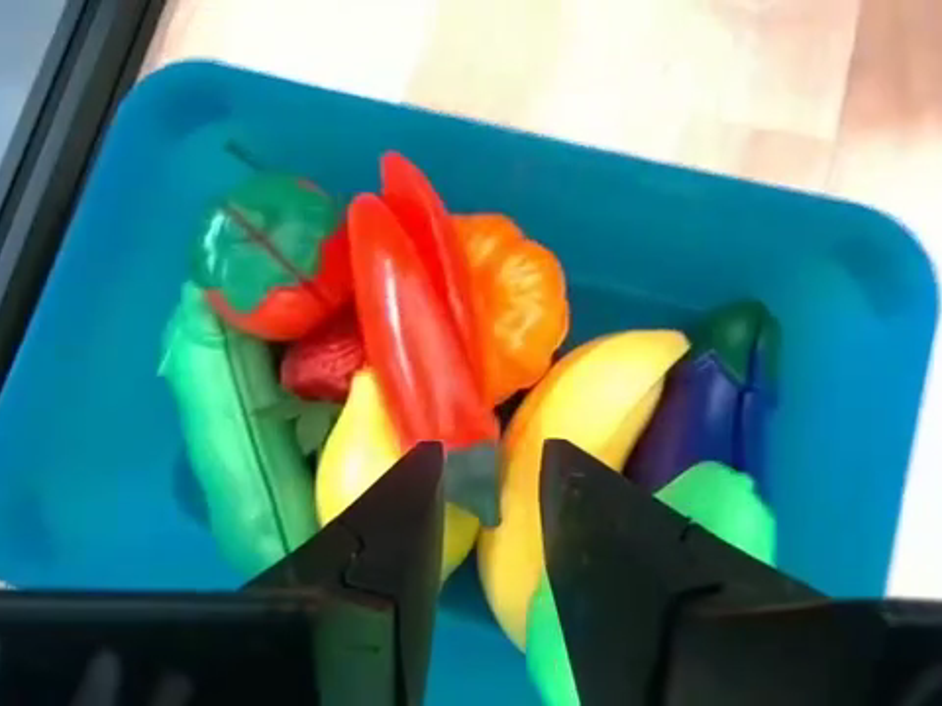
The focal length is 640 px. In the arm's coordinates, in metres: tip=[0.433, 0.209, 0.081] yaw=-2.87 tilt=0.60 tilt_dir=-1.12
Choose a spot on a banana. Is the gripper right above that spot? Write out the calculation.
Banana: pixel (589, 424)
Spot straight below the gripper: (501, 479)
Error right in the image ≈ 0.020 m
Error up in the image ≈ 0.013 m
Image right, in the arm's axes = (cos(yaw), sin(yaw)) = (cos(-2.87), sin(-2.87)) = (-0.963, -0.268)
Image up, in the arm's axes = (-sin(yaw), cos(yaw)) = (0.268, -0.963)
Move = error right * image right + error up * image up = 0.020 * (-0.963, -0.268) + 0.013 * (0.268, -0.963) = (-0.016, -0.018) m
New position = tip + move = (0.433, 0.209) + (-0.016, -0.018) = (0.417, 0.191) m
Distance to move = sqrt((-0.016)^2 + (-0.018)^2) = 0.024 m
Lined up (within 0.02 m)? 0.024 >= 0.02, so no
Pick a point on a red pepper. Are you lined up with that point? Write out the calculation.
Red pepper: pixel (403, 312)
Spot straight below the gripper: (501, 479)
Error right in the image ≈ -0.020 m
Error up in the image ≈ 0.034 m
Image right, in the arm's axes = (cos(yaw), sin(yaw)) = (cos(-2.87), sin(-2.87)) = (-0.963, -0.268)
Image up, in the arm's axes = (-sin(yaw), cos(yaw)) = (0.268, -0.963)
Move = error right * image right + error up * image up = -0.020 * (-0.963, -0.268) + 0.034 * (0.268, -0.963) = (0.028, -0.027) m
New position = tip + move = (0.433, 0.209) + (0.028, -0.027) = (0.461, 0.182) m
Distance to move = sqrt(0.028^2 + (-0.027)^2) = 0.039 m
Lined up (within 0.02 m)? 0.039 >= 0.02, so no
